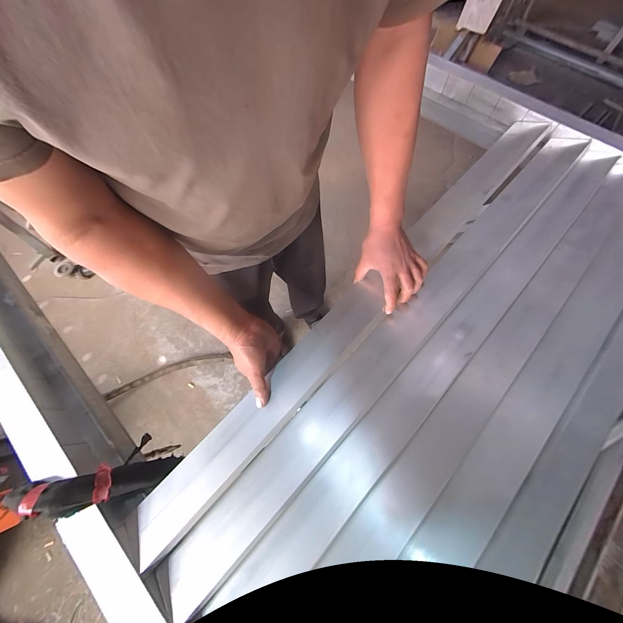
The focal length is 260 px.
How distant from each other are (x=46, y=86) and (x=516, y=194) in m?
0.76

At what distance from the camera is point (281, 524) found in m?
0.37

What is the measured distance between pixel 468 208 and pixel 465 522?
0.57 metres

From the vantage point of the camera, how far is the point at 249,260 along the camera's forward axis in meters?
0.53

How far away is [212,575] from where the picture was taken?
35.1cm

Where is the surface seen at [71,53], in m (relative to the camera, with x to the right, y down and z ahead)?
(-0.132, -0.142, 0.144)

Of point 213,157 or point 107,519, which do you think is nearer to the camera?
point 213,157

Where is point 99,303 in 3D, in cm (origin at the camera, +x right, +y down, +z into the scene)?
(-126.6, -4.7, 156.1)

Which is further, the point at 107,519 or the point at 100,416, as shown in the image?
the point at 100,416

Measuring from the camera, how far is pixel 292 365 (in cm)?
46.6

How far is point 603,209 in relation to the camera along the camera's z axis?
555 millimetres

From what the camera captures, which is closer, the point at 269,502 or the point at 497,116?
the point at 269,502

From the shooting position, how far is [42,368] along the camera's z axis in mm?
498

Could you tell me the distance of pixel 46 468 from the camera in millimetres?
402

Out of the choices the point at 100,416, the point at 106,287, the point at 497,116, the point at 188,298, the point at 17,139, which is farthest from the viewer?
the point at 106,287

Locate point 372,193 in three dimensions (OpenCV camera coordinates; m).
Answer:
(0.102, -0.197, 0.435)

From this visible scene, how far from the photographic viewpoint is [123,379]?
4.334ft

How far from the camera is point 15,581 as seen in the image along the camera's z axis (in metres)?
1.04

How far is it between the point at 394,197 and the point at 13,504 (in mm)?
705

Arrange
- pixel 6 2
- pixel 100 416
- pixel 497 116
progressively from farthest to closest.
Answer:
pixel 497 116 > pixel 100 416 > pixel 6 2

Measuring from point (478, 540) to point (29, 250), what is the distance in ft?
8.02

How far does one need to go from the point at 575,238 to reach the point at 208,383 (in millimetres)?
1381

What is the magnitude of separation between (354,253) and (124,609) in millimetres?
1427
